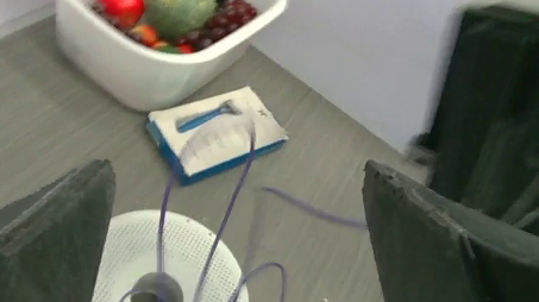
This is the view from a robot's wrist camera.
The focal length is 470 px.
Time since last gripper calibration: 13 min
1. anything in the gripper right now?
No, it looks empty
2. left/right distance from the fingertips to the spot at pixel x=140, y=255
left: 4.3 inches
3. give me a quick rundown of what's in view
A greyish surface holds a white bin of fruit and veg at the top left, a small flat box near the middle, and a round white perforated container at the bottom left. Purple cord loops across the view, and a dark blurry object sits on the right.
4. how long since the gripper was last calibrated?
13 min
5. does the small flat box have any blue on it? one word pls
Yes
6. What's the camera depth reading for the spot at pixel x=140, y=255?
19.6 inches
